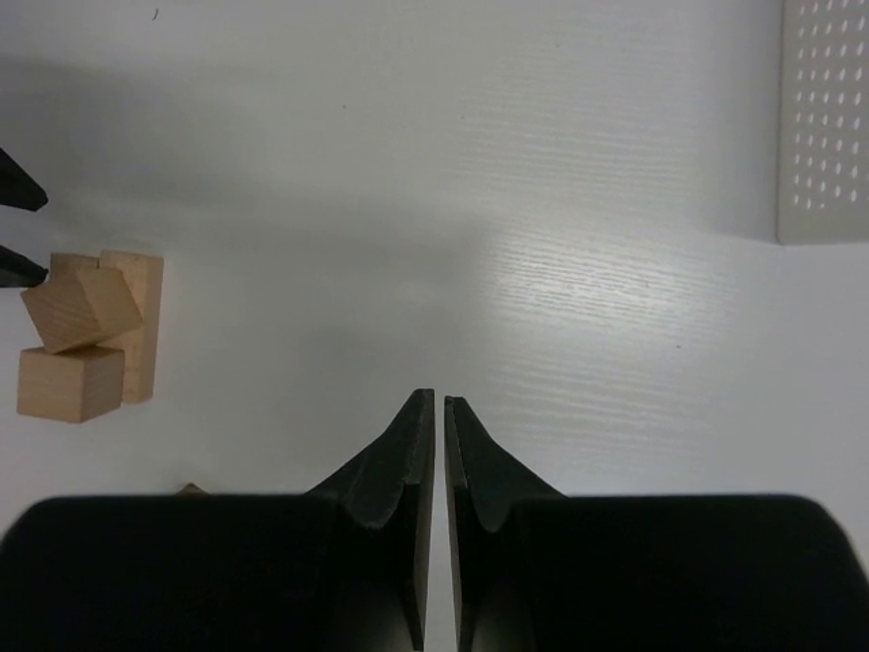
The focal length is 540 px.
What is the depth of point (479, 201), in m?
0.26
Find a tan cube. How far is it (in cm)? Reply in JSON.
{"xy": [76, 386], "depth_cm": 23.6}
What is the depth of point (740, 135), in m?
0.26
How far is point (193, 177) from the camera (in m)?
0.27
